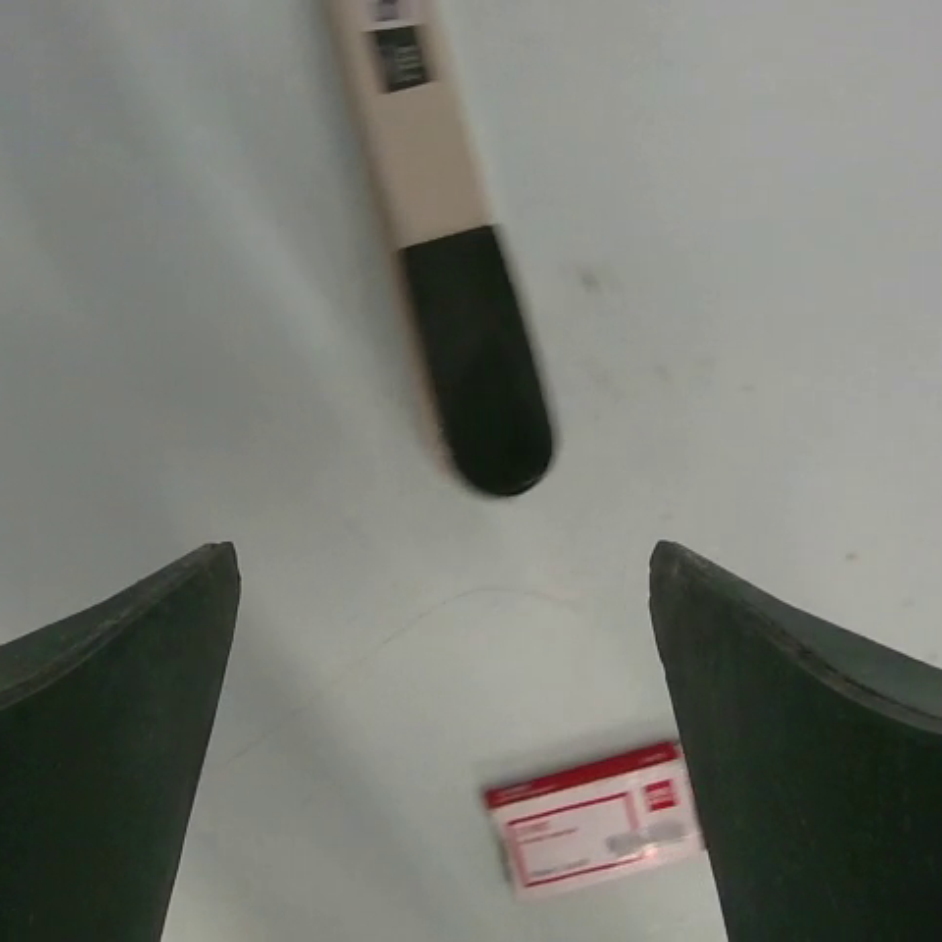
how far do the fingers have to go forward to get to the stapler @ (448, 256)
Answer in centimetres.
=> 9.6cm
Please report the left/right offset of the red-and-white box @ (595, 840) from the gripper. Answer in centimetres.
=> 5.9cm right
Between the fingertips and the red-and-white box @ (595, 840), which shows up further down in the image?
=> the red-and-white box @ (595, 840)
